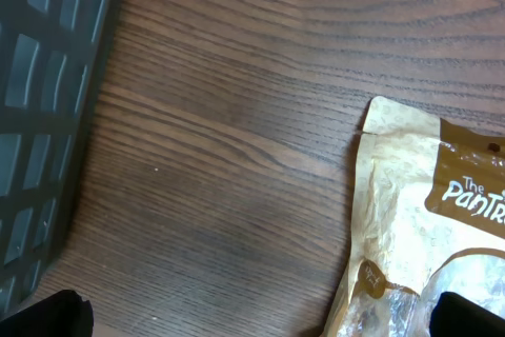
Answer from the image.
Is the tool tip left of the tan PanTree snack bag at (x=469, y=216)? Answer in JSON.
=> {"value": true}
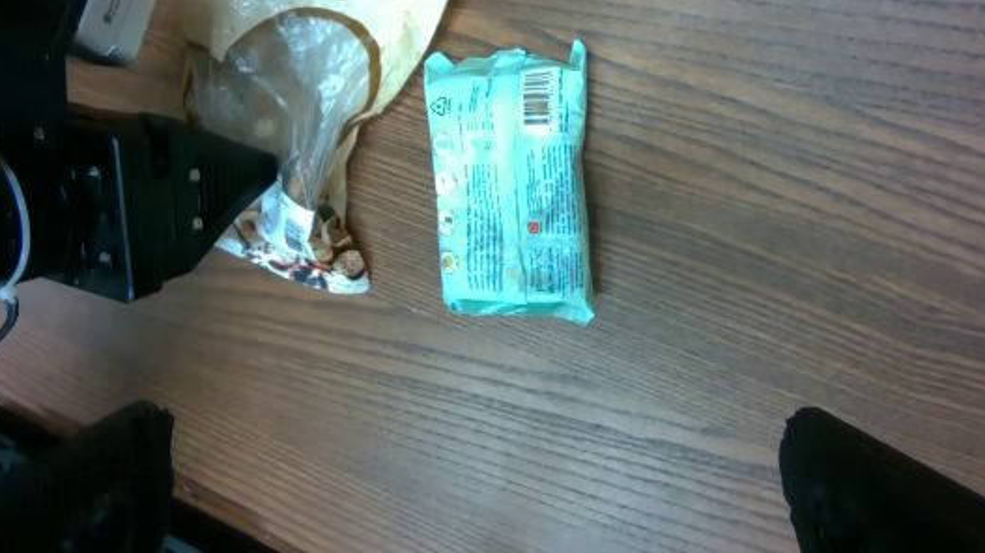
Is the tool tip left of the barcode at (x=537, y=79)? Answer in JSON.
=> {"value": true}
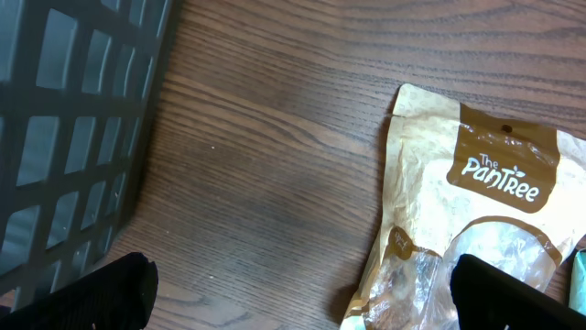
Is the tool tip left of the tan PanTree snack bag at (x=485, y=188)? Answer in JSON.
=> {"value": true}
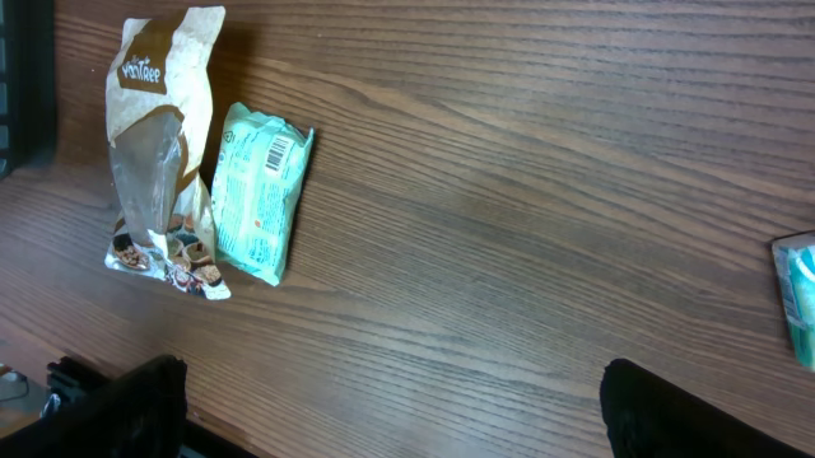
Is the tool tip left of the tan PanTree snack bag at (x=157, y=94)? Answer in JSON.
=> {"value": false}
